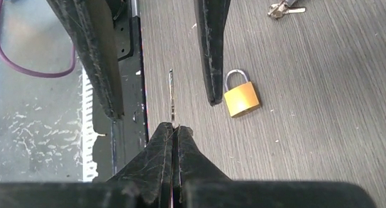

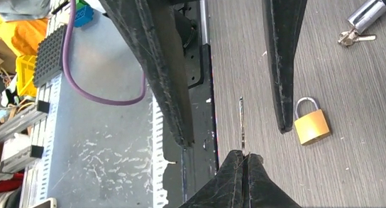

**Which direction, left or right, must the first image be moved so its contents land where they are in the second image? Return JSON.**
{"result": "right"}

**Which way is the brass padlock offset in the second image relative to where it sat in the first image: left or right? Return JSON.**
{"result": "right"}

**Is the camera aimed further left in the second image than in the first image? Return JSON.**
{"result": "yes"}

